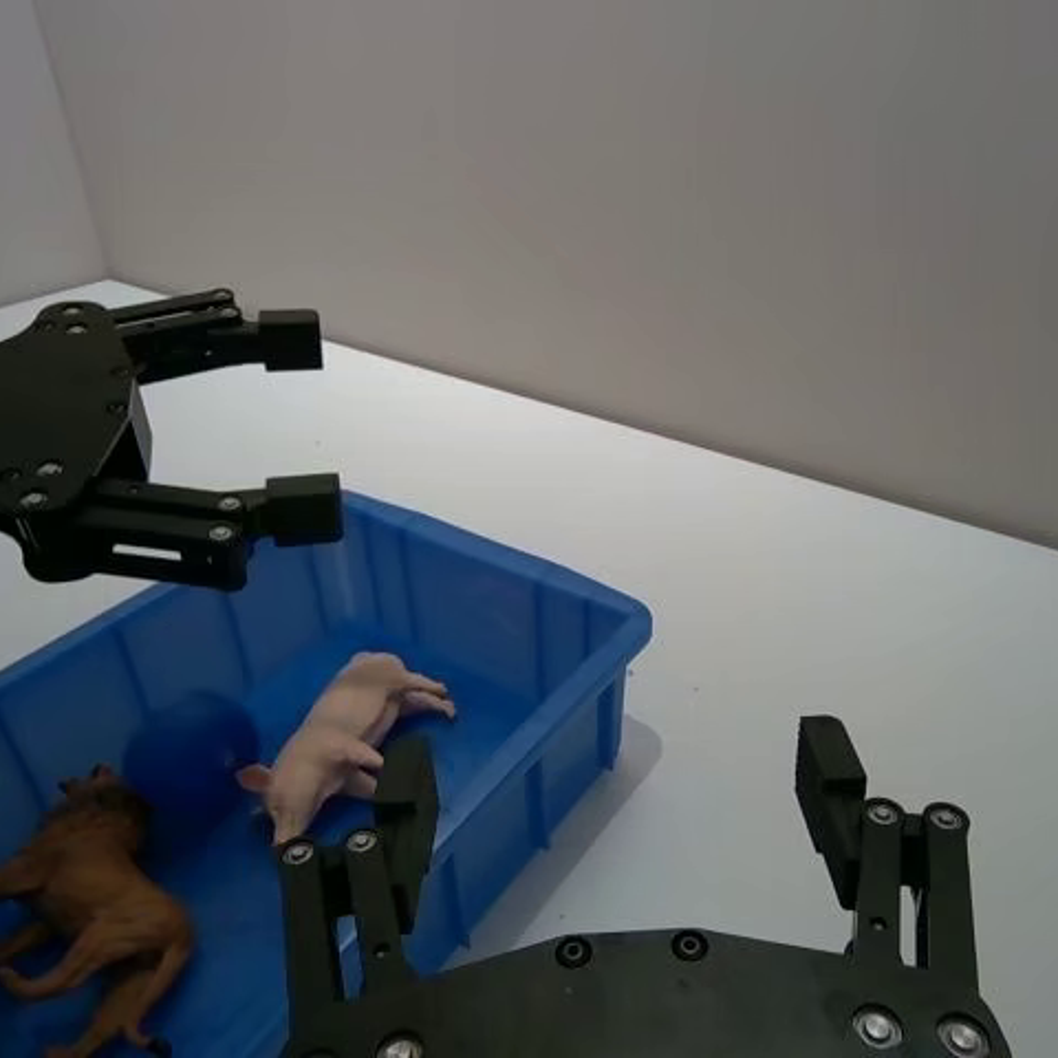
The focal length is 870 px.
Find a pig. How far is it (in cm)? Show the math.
Location: (333, 759)
Edges: (269, 816), (415, 674)
Span in the image = √((415 - 269)² + (816 - 674)²) = 204 px
True span ≈ 8.3 cm
Depth = focal length × true span / span in the image = 870 × 8.3 / 204 = 35.4 cm
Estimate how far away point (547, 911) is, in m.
0.31
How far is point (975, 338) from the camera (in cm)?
48.4
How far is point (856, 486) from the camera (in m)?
0.56
